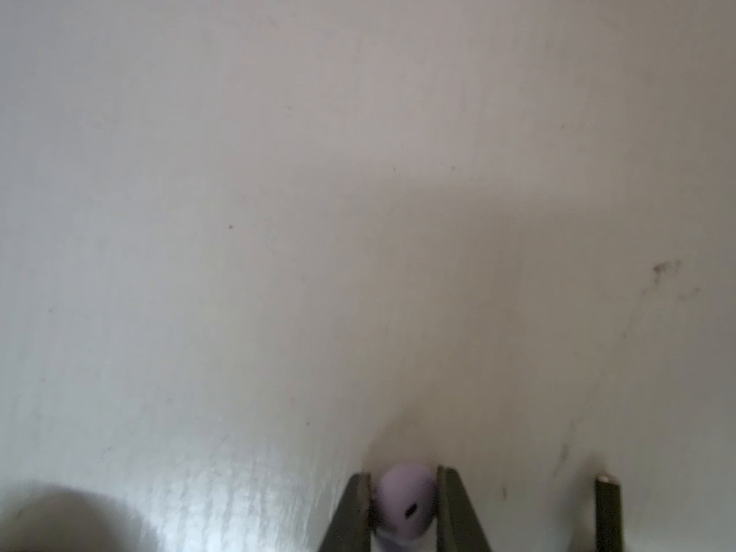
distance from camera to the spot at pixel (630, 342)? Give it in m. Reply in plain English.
From the lens, the spot at pixel (630, 342) is about 0.094 m away.
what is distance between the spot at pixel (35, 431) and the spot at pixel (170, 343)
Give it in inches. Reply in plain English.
The estimated distance from the spot at pixel (170, 343) to the spot at pixel (35, 431) is 1.5 in.
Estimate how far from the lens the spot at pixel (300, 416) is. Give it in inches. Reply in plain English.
The spot at pixel (300, 416) lies at roughly 3.9 in from the camera.
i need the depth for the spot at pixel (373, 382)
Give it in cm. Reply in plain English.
The distance from the camera to the spot at pixel (373, 382) is 9.9 cm.
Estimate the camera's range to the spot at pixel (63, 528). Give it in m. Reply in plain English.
From where the picture was taken, the spot at pixel (63, 528) is about 0.103 m away.
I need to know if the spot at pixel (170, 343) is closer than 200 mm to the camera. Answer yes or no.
Yes.
